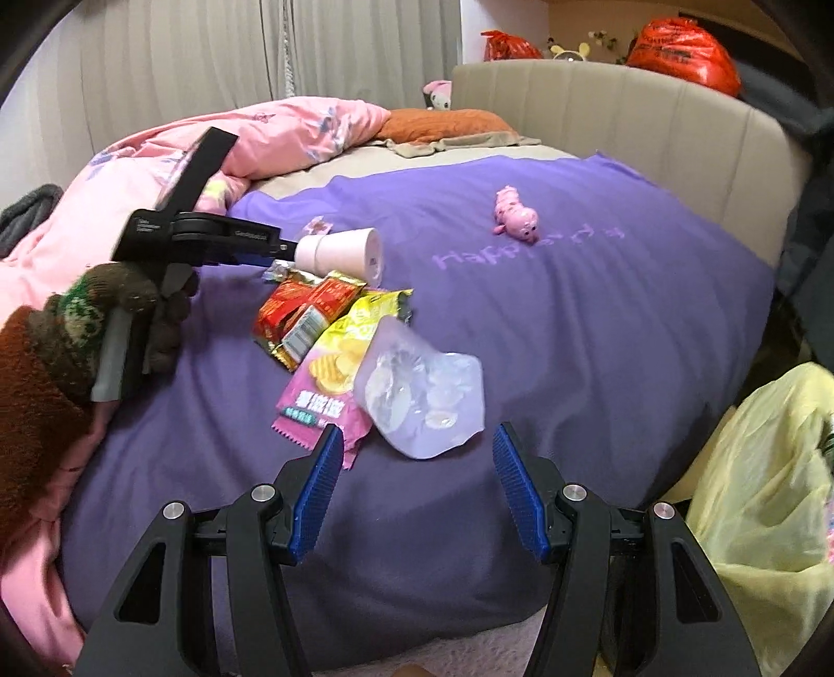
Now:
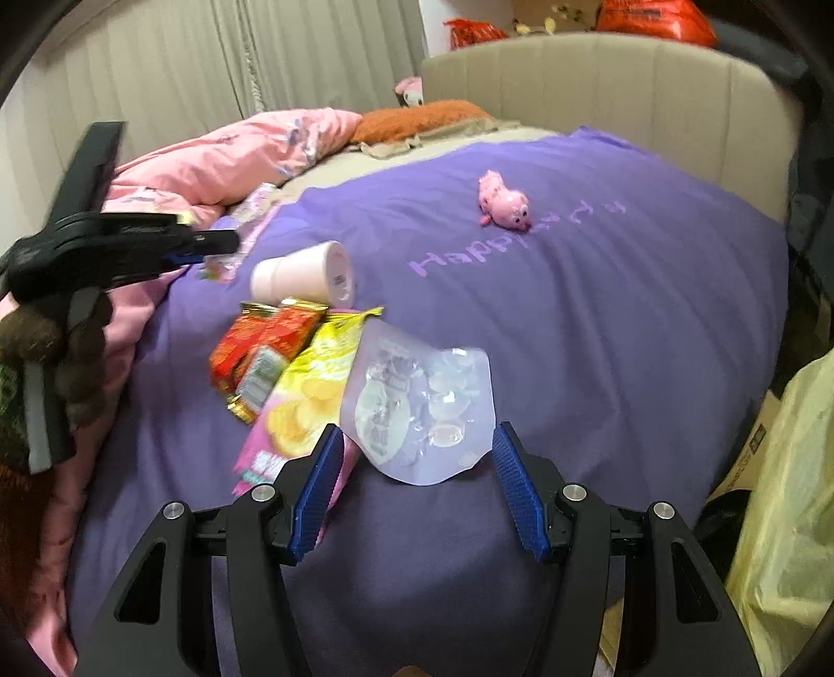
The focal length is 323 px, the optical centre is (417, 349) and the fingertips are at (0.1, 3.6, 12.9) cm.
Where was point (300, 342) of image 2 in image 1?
[340, 309]
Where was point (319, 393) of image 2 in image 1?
[355, 349]
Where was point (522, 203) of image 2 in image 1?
[533, 219]
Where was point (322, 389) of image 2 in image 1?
[358, 346]
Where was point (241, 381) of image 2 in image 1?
[287, 332]
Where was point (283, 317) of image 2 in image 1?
[329, 286]
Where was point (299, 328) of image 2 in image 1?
[342, 297]
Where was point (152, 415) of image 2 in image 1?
[192, 353]
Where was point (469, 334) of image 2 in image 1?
[477, 323]
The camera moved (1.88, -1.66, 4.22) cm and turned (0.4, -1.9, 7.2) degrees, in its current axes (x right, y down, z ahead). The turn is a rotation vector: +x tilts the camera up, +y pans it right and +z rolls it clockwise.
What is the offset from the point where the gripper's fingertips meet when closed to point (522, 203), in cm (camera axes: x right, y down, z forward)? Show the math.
In image 1: (533, 219)
Lens distortion: too large to triangulate
Depth ≈ 25.7 cm
Right of the camera ≈ 9.4 cm
Down from the camera ≈ -13.1 cm
From the fingertips = (right, down, depth) - fingertips = (9.4, -13.1, 25.7) - (0.1, 3.6, 12.9) = (9.3, -16.7, 12.8) cm
Would closing now pinch that exact spot? no
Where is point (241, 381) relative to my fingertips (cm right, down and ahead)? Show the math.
In image 1: (287, 332)
Lens distortion: too large to triangulate
Depth ≈ 16.1 cm
Right of the camera ≈ -9.9 cm
Down from the camera ≈ 1.8 cm
From the fingertips = (right, down, depth) - fingertips = (-9.9, 1.8, 16.1) - (0.1, 3.6, 12.9) = (-10.0, -1.8, 3.2) cm
Would closing now pinch that exact spot? no
